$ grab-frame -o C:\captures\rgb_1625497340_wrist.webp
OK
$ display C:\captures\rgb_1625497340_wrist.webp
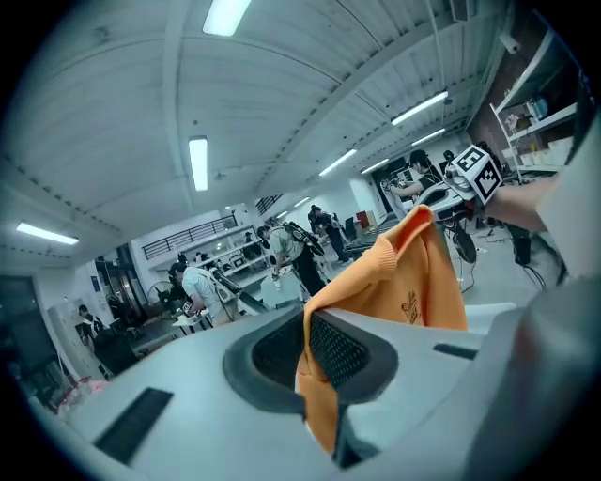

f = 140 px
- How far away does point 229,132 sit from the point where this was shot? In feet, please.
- 5.0 ft.
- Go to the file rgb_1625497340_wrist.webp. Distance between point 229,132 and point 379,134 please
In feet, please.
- 11.0 ft.
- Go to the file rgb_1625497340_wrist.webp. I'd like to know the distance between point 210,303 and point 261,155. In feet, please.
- 8.4 ft.
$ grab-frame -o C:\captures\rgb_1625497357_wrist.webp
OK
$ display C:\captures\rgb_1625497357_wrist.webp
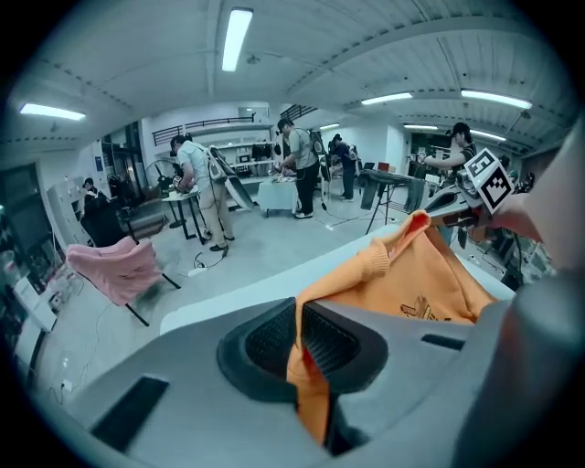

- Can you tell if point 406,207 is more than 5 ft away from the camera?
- No.
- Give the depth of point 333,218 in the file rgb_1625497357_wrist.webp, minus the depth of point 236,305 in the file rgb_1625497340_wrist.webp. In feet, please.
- 3.2 ft.
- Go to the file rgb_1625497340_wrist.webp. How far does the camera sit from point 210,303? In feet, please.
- 4.4 ft.
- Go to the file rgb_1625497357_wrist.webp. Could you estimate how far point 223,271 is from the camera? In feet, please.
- 4.5 ft.
